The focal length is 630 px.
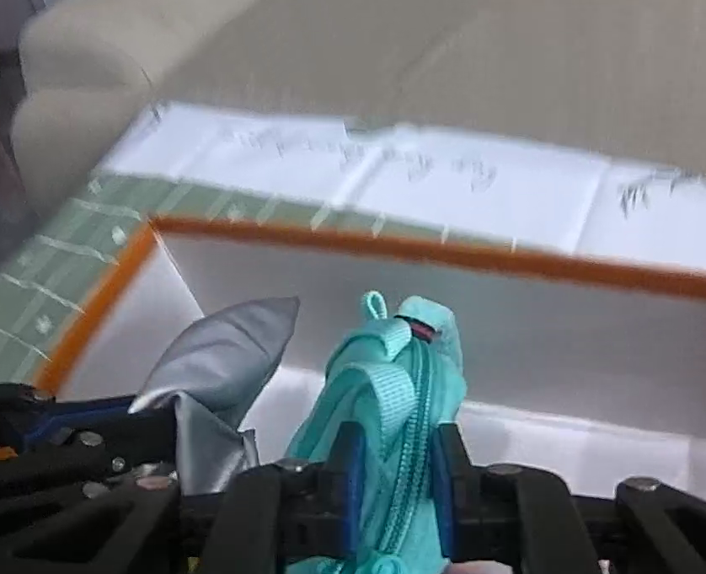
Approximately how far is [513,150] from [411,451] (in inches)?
13.86

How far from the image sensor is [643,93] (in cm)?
46.3

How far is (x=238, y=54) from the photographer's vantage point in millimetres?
695

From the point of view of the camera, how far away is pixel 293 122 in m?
0.544

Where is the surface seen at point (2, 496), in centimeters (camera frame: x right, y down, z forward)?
(-8.4, 4.9, 12.8)

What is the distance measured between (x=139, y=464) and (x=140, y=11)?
75.1 cm

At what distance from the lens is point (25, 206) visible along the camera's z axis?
1425mm

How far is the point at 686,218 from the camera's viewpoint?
0.361m

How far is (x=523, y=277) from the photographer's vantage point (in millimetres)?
222

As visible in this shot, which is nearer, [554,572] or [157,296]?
[554,572]

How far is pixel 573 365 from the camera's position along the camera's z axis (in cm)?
25.0

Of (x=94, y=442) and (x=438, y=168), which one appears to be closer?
(x=94, y=442)

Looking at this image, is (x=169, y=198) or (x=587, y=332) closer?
(x=587, y=332)

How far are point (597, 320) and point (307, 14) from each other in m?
0.625

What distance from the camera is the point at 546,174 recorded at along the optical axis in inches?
16.58

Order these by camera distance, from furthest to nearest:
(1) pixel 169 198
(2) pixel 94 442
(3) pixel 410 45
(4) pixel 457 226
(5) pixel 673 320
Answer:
(3) pixel 410 45, (1) pixel 169 198, (4) pixel 457 226, (5) pixel 673 320, (2) pixel 94 442

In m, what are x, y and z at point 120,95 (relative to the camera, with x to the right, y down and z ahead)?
(-0.295, -0.239, 0.734)

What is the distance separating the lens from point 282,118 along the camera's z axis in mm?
557

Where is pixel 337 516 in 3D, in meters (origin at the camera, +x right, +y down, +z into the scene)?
(-0.003, 0.037, 0.098)

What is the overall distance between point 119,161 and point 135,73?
217 mm

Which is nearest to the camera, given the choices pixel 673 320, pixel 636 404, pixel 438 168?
pixel 673 320

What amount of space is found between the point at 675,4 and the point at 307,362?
0.538m

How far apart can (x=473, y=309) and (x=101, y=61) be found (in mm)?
685
